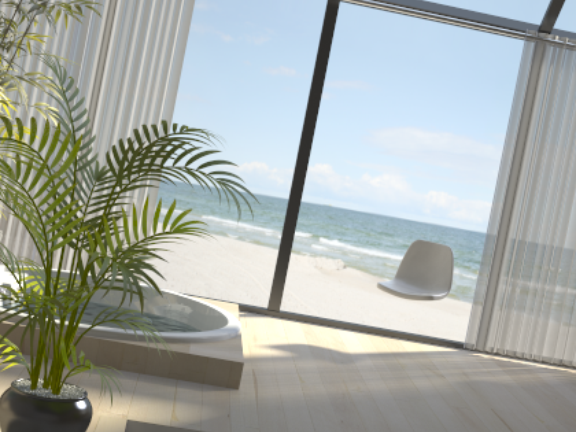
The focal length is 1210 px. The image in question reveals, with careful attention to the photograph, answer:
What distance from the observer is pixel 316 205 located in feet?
59.2

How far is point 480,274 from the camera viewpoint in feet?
25.3

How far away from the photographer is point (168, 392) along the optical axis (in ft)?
17.3

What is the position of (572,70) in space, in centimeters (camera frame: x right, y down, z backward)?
(181, -93, -760)

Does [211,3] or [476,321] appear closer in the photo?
[476,321]

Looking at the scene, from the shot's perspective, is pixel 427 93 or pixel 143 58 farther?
pixel 427 93

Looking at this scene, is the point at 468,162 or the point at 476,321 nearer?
the point at 476,321

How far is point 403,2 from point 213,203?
1054 cm

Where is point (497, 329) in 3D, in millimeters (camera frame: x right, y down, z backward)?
(1340, 728, -7730)

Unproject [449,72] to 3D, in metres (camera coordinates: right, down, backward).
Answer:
(2.39, -2.14, -17.81)

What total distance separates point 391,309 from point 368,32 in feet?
13.6

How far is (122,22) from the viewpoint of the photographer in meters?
7.43

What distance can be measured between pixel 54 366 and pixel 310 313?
14.3 m

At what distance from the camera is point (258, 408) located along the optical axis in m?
5.30

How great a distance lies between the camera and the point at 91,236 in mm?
3950

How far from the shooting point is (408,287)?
24.3 ft

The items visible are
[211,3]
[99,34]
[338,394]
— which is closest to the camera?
[338,394]

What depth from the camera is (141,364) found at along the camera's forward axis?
554 cm

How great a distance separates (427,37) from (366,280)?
372 centimetres

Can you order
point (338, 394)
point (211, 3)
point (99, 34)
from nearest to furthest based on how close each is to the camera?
point (338, 394) → point (99, 34) → point (211, 3)

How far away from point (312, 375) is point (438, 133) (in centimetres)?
1205

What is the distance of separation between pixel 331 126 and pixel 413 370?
1136cm

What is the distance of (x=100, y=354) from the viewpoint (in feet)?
18.1
